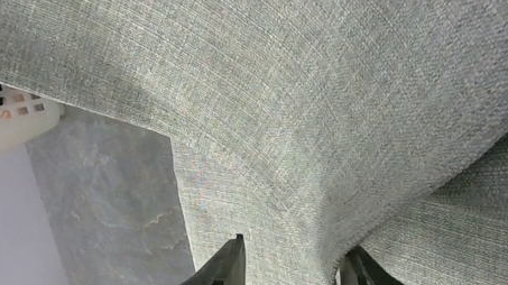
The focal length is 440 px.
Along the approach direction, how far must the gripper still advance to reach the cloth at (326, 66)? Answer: 5 centimetres.
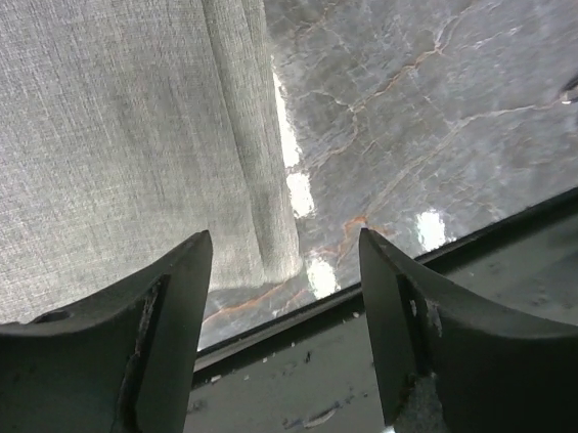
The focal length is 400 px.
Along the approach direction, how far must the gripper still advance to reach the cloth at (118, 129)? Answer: 4 centimetres.
